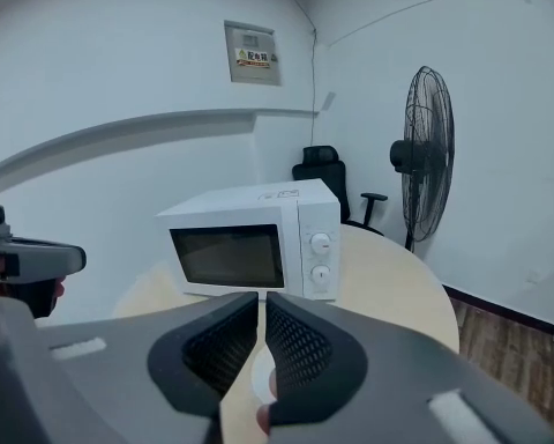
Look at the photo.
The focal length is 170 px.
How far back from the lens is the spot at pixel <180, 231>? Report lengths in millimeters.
Roughly 382 mm.
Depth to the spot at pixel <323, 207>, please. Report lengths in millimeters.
318 mm or so.
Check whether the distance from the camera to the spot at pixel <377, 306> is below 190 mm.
no
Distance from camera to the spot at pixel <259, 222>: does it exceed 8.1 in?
yes
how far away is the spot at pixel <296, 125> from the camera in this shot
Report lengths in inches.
The spot at pixel <296, 125> sits about 54.5 in away.
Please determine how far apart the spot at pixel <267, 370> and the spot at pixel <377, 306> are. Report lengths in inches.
roughly 11.0 in
